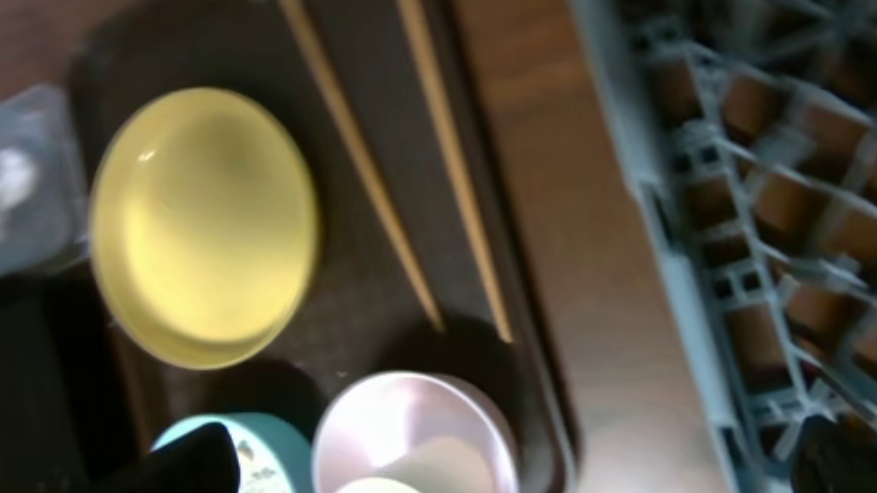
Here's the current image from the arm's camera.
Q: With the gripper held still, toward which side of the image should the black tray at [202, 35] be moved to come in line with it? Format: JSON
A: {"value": "right"}
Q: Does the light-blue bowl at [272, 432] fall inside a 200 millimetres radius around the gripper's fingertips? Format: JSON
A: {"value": false}
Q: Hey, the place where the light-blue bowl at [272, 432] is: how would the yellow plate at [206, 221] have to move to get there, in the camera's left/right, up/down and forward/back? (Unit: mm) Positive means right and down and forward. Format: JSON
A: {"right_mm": 61, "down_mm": 135, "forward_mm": -36}
